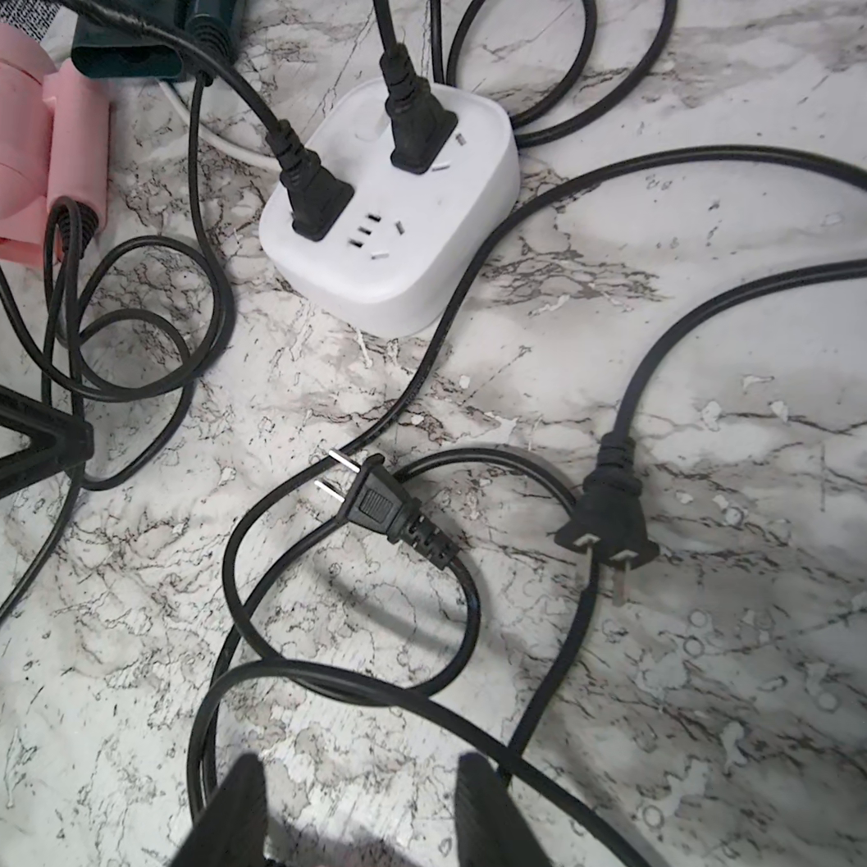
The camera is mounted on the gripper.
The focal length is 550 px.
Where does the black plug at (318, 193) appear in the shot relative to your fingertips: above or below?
In the shot, the black plug at (318, 193) is above the fingertips.
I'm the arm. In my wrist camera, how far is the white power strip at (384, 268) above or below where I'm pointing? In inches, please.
Just 2 inches up.
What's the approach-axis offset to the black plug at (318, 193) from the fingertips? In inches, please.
8 inches more.
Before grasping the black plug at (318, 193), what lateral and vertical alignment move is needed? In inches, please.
Move 1 inch to the left and 3 inches up to align with the black plug at (318, 193).
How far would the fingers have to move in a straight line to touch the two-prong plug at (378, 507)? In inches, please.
Close to 5 inches.
